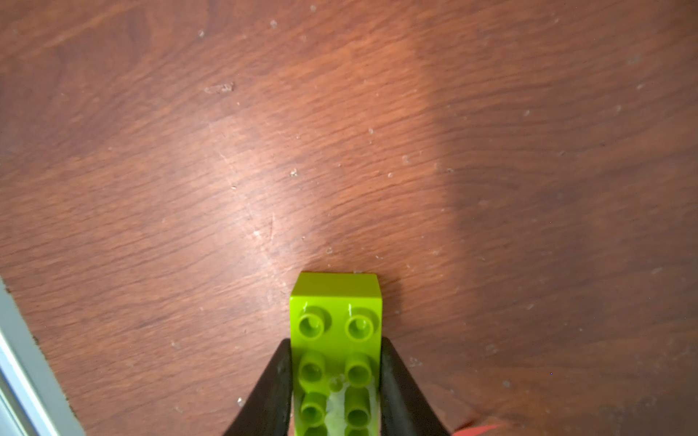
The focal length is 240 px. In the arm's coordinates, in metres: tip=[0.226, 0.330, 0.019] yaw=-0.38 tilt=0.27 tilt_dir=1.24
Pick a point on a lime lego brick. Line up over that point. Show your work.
Lime lego brick: at (335, 302)
Going straight down, the gripper lands at: (338, 352)
Error right in the picture ≈ 0.000 m
Error up in the picture ≈ 0.025 m
Picture right, in the arm's axes = (cos(yaw), sin(yaw)) = (cos(-0.38), sin(-0.38)) = (0.929, -0.371)
Picture up, in the arm's axes = (-sin(yaw), cos(yaw)) = (0.371, 0.929)
Move = error right × picture right + error up × picture up = 0.000 × (0.929, -0.371) + 0.025 × (0.371, 0.929) = (0.009, 0.023) m
New position = tip + move = (0.226, 0.330) + (0.009, 0.023) = (0.235, 0.353) m
Distance to move = √(0.009² + 0.023²) = 0.025 m
Lined up before the move (within 0.02 m)? 0.025 ≥ 0.02, so no
